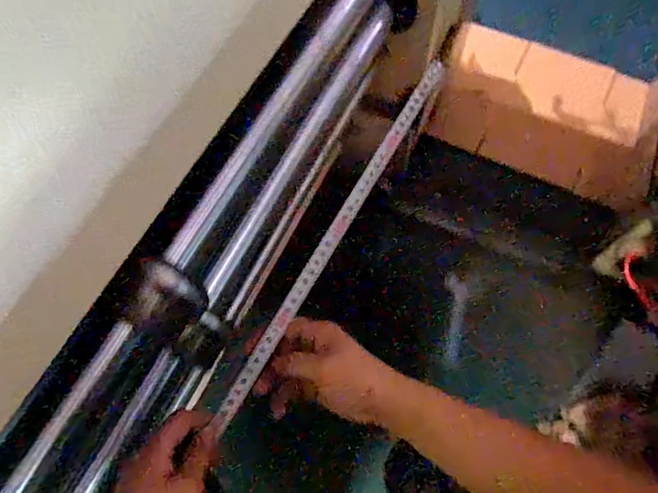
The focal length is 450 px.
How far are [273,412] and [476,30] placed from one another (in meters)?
1.74

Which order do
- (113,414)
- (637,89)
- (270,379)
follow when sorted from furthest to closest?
1. (637,89)
2. (113,414)
3. (270,379)

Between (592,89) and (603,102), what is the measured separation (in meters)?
0.07

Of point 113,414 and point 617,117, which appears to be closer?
point 113,414

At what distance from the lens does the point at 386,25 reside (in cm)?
82.9

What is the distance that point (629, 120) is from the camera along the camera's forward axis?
1677 millimetres

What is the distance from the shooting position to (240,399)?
1.248 feet

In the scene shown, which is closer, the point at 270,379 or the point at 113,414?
the point at 270,379

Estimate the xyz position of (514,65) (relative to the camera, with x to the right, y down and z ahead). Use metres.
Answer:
(0.717, -0.702, 1.750)

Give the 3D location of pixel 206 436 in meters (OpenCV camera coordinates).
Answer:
(-0.098, 0.152, 0.361)

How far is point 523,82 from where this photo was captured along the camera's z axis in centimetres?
177.6

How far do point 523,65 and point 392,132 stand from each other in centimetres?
159.4

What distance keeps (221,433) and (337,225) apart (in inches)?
7.94

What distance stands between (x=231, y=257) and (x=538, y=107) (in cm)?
160.4

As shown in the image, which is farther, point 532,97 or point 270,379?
point 532,97

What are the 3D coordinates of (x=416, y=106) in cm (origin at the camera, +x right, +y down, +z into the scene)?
(8.6, -13.7, 44.3)

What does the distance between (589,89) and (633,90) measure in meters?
0.15

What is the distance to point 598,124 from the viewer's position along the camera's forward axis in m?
1.74

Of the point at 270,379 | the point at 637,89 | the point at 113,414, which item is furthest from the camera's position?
the point at 637,89

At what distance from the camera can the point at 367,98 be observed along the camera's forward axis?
2.914 feet

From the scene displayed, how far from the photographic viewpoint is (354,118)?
0.89 meters

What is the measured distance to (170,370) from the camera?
0.49 meters

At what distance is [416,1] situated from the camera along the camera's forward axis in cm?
83.3
